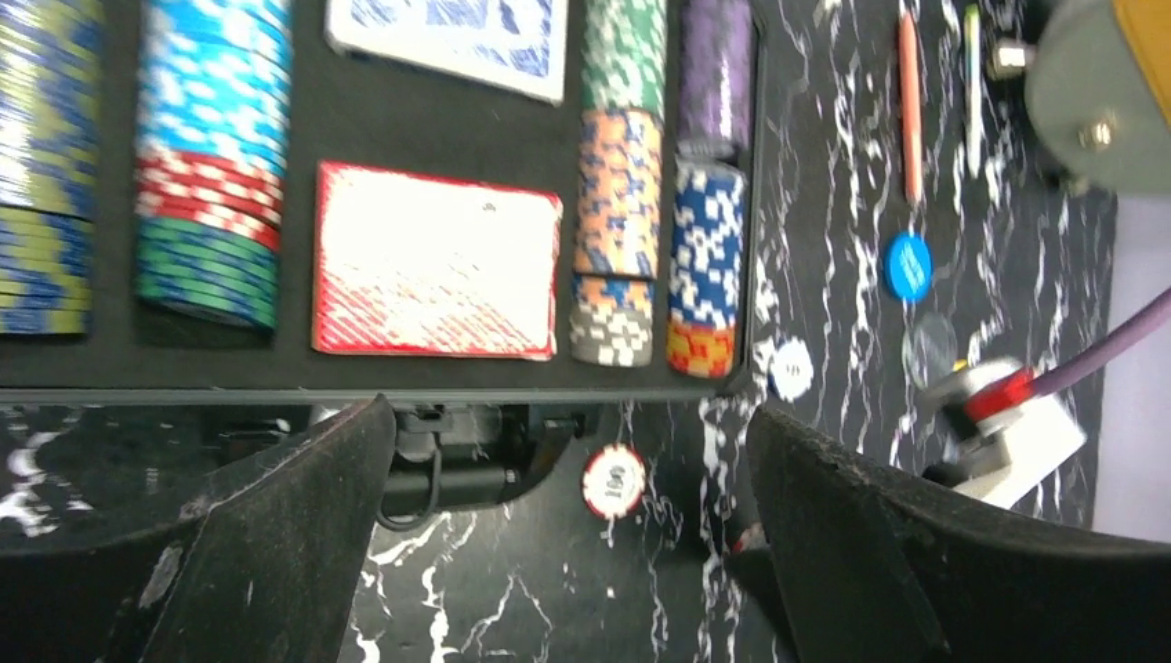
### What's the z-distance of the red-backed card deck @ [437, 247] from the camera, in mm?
222 mm.

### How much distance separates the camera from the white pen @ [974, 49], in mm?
473 mm.

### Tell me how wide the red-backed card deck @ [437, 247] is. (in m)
0.089 m.

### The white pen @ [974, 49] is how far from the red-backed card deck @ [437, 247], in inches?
19.3 in.

